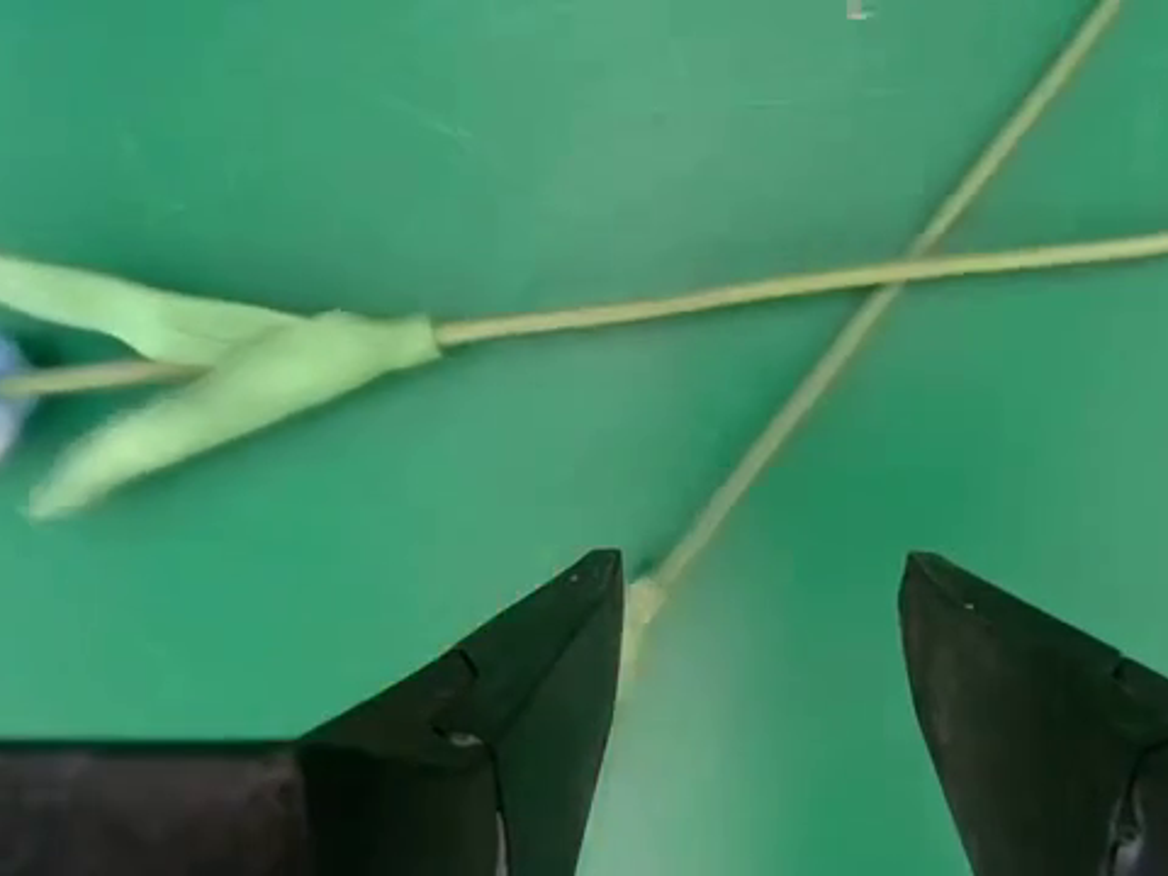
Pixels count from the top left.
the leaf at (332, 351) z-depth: 160 mm
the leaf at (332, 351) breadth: 14 mm
